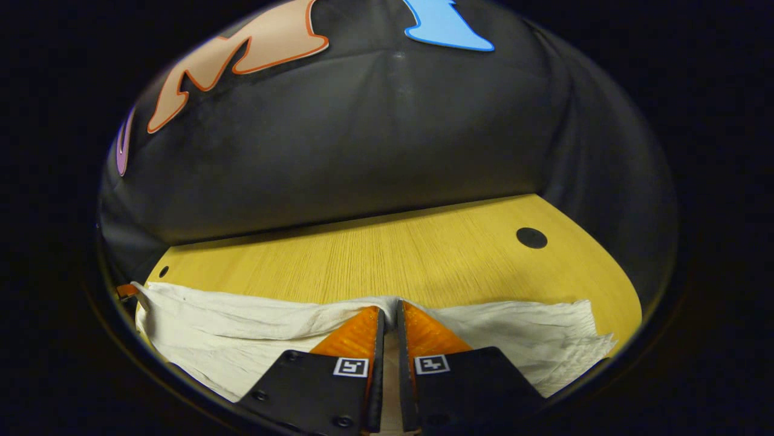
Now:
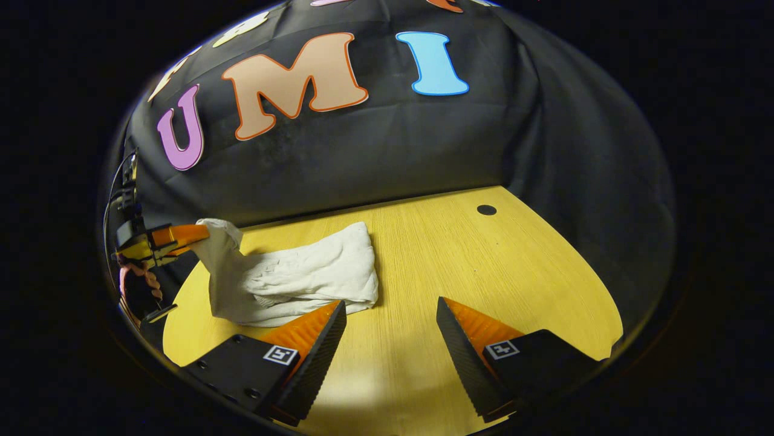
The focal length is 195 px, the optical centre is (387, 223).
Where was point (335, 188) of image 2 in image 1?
[264, 202]
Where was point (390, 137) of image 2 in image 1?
[362, 100]
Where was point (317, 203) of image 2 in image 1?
[243, 227]
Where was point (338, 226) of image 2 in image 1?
[272, 270]
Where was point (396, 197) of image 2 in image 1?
[375, 217]
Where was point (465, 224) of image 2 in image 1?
[510, 271]
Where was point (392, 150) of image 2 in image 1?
[365, 125]
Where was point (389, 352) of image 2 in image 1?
out of view
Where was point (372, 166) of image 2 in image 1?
[325, 158]
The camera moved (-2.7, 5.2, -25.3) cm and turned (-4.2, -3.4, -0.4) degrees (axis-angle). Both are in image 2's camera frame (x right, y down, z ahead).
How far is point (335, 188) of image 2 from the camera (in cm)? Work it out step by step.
Match in image 1: (264, 202)
Lens distortion: too large to triangulate
Depth ≈ 51.0 cm
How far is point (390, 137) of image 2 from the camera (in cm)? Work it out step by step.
Match in image 1: (362, 100)
Lens distortion: too large to triangulate
Depth ≈ 44.1 cm
